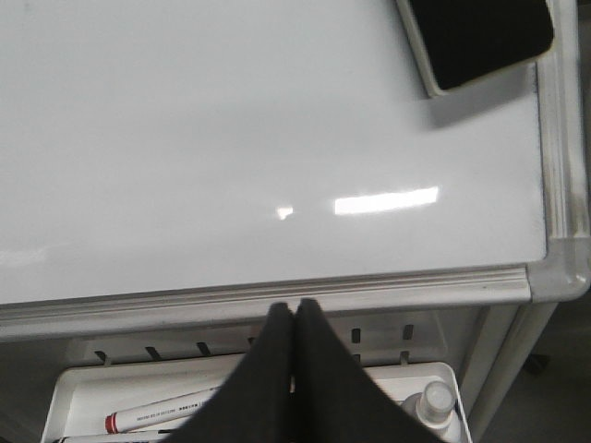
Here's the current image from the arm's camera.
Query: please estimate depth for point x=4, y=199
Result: 23.5 centimeters.
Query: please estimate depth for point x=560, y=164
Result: 22.4 centimeters.
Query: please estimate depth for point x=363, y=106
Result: 22.8 centimeters.
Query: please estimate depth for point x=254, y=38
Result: 22.7 centimeters.
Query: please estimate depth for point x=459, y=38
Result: 20.1 centimeters.
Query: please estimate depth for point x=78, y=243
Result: 23.8 centimeters.
